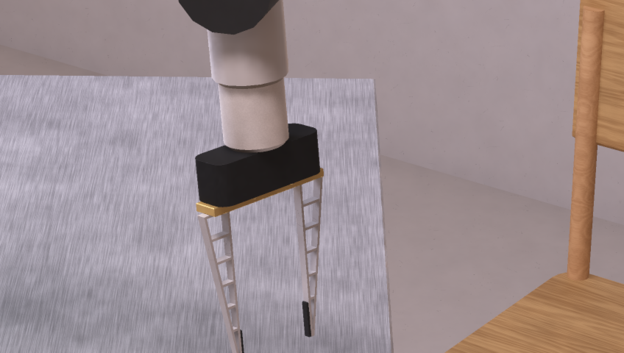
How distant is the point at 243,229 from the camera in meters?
2.026

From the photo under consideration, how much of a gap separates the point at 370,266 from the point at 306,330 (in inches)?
13.44

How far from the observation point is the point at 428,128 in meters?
4.472

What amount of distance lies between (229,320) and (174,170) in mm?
574

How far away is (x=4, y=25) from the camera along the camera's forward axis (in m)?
5.039

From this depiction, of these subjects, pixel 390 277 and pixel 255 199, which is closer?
pixel 255 199

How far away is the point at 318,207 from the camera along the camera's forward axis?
1609 millimetres

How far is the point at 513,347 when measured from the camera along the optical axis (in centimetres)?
288.0

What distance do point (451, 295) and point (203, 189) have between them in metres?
2.506

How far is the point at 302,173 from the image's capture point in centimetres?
157.5

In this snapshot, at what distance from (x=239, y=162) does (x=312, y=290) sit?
13.1cm

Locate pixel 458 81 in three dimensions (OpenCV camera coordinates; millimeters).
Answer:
(267, -173, 4395)

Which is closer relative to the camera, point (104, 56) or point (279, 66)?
point (279, 66)

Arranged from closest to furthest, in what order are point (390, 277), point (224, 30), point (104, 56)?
point (224, 30) < point (390, 277) < point (104, 56)

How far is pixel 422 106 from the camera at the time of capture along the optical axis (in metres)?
4.463

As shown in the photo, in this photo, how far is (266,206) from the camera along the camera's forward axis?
2.068 meters

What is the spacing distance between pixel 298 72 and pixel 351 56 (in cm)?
13.5

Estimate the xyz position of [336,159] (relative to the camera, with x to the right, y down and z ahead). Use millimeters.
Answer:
(22, -15, 2162)

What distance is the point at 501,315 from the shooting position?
2.955 m

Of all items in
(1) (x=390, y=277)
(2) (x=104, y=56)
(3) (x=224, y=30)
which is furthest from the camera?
(2) (x=104, y=56)

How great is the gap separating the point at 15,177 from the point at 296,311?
1.154 ft

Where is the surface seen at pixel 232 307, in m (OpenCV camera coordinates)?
(-0.051, 0.085, 1.574)

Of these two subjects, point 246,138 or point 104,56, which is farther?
point 104,56
